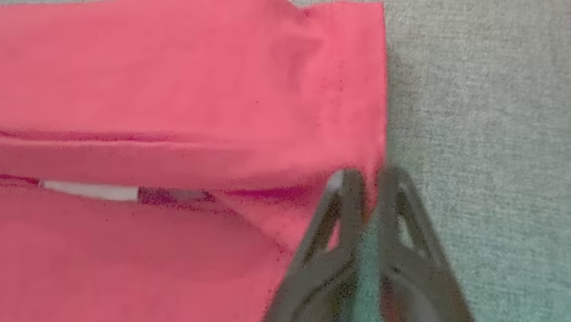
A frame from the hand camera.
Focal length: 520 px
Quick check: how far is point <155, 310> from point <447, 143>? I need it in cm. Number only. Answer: 8.8
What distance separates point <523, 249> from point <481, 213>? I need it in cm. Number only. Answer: 1.4
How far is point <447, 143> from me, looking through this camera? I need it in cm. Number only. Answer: 14.5
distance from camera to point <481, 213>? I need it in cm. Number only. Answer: 13.1
